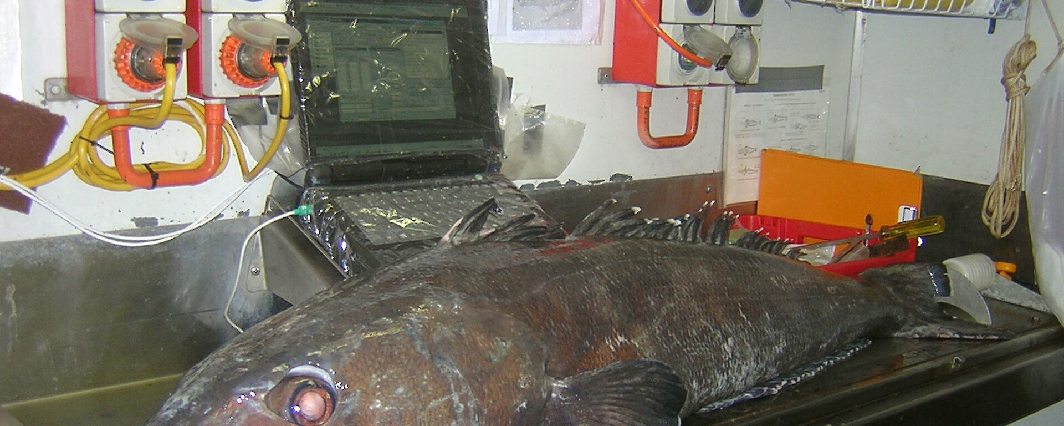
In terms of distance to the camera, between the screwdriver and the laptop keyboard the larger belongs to the screwdriver.
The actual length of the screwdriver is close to 0.8 ft.
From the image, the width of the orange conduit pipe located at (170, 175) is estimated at 0.5 ft.
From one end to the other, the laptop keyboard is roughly 1.0 ft.
